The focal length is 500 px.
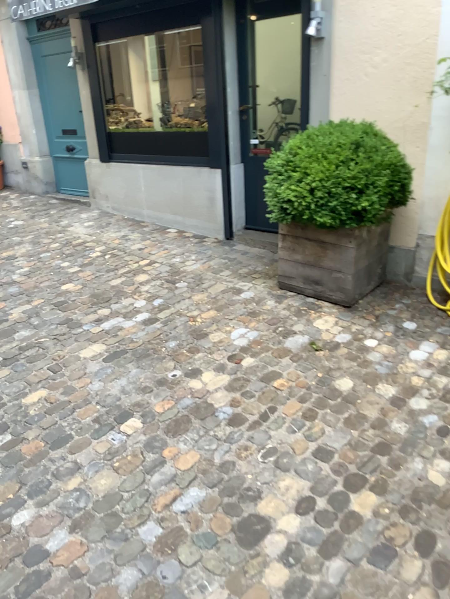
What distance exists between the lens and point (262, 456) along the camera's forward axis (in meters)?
2.07

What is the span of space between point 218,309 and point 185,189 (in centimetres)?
188

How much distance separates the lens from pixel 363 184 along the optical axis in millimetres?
2951

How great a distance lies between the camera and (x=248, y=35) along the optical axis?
4.32m

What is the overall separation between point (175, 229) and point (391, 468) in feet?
11.3

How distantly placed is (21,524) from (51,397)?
769 millimetres

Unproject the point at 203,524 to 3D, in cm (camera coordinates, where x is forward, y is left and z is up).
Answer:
(177, 7, -82)

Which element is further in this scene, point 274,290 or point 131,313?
point 274,290

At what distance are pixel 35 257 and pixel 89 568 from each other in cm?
321

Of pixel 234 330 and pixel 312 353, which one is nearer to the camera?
pixel 312 353

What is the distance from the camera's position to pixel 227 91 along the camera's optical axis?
4.29 m

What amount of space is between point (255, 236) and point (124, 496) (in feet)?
10.3

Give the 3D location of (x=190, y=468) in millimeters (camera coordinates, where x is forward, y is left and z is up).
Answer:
(2014, 139, -712)

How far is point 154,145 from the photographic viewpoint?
16.3 ft

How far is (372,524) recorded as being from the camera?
1757mm

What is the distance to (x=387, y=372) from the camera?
103 inches

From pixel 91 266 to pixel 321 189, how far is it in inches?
80.9

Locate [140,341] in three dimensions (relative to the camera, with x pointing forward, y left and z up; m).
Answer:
(2.96, 0.50, -0.29)

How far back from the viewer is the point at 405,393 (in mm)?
2449

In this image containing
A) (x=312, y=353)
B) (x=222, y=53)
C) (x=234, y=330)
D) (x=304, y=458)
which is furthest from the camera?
(x=222, y=53)

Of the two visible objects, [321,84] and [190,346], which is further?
[321,84]

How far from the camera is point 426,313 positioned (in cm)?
324

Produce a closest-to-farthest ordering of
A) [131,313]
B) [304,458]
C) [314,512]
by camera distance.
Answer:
[314,512], [304,458], [131,313]
